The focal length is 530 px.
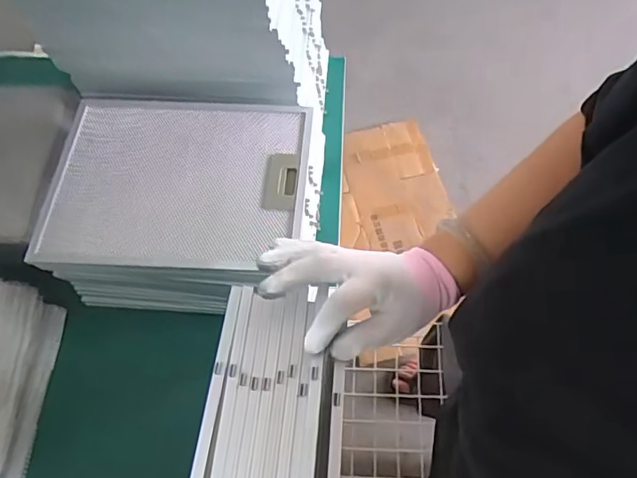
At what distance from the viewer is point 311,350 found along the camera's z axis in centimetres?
40.6

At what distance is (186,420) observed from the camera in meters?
0.711

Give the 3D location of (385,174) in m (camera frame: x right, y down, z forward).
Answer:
(0.223, -0.215, 1.739)

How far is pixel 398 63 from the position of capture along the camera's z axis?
1818 mm

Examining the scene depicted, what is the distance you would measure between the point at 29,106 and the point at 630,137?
0.862m

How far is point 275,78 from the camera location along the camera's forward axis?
72.3cm

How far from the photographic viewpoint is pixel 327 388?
40.9 centimetres

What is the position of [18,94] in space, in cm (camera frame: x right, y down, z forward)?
(-47.8, -23.1, 85.3)

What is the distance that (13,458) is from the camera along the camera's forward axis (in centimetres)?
69.8

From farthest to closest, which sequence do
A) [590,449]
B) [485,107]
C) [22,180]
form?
[485,107], [22,180], [590,449]

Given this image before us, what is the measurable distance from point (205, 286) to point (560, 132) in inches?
18.14

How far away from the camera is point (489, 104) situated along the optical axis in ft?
6.653

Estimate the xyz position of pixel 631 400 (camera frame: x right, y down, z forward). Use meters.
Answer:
(0.135, 0.070, 0.226)

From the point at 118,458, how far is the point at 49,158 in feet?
1.456

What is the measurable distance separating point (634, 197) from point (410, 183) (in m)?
1.480

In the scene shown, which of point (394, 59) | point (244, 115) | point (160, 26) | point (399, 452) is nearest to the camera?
point (160, 26)

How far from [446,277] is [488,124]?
1.715m

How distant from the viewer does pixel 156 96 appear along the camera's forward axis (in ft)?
2.451

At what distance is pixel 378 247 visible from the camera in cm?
167.1

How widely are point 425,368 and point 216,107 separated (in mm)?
558

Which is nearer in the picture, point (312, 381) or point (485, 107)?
point (312, 381)

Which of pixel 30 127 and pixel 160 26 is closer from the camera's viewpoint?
pixel 160 26
